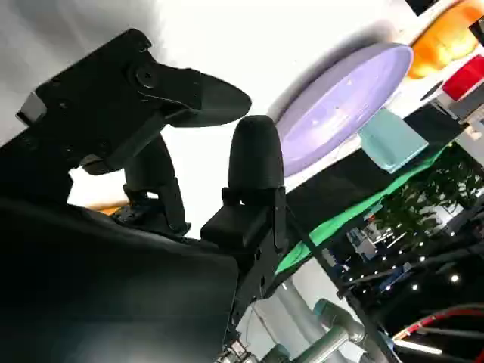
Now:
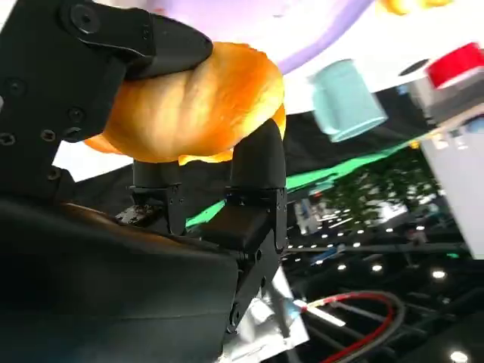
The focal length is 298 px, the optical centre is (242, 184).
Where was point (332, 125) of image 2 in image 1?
[386, 163]
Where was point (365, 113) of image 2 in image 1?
[412, 145]
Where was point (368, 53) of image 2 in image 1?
[396, 97]
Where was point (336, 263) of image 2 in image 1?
[408, 284]
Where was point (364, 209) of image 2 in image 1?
[418, 219]
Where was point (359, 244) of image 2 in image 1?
[425, 258]
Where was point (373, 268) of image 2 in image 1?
[451, 279]
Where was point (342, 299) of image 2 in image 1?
[429, 323]
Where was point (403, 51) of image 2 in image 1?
[421, 85]
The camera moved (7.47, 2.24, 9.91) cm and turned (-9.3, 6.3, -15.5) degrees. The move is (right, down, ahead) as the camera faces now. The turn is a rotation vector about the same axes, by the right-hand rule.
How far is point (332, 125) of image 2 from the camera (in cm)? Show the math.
In image 1: (386, 163)
Lens distortion: small
With the camera's turn undone = (386, 163) rotated by (9.3, -6.3, 15.5) degrees = (356, 150)
Parallax in y = 150 - 125 = 25 px
Pixels from centre = 150 - 184 = -34 px
Depth = (focal length · move down - pixels from centre · move ahead) / parallax = (298 · 2.24 - (-34) · 9.91) / 25 = (667.52 - (-336.94)) / 25 = 1004.46 / 25 = 40.2 cm
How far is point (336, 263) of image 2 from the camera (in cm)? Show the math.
In image 1: (408, 284)
Lens distortion: small
With the camera's turn undone = (408, 284) rotated by (9.3, -6.3, 15.5) degrees = (338, 262)
Parallax in x = 338 - 336 = 2 px, too small to triangulate
Depth ≈ 487.6 cm
